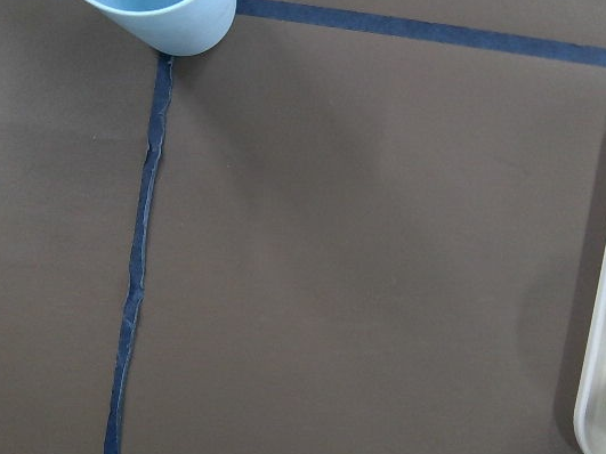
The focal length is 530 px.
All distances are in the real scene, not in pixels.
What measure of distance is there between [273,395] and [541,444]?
0.150 m

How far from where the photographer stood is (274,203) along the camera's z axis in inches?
11.40

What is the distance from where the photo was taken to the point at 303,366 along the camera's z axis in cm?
28.9

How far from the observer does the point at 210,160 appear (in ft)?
0.948

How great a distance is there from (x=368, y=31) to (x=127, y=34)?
0.130 metres

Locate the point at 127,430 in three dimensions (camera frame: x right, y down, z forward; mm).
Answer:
(-97, 113, 286)

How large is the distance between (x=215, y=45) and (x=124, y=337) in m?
0.167

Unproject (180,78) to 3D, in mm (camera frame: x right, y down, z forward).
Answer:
(-66, -81, 289)

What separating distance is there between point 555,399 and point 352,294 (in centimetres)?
12.5

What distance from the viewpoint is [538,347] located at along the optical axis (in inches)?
11.52

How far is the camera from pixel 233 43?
290mm

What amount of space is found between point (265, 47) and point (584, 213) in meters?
0.195

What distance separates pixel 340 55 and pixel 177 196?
117 millimetres

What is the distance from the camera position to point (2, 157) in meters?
0.286

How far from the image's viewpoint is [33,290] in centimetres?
28.5

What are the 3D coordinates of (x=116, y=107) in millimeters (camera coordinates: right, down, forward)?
(-101, -65, 288)

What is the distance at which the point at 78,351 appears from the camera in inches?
11.25

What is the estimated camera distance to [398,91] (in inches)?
11.49
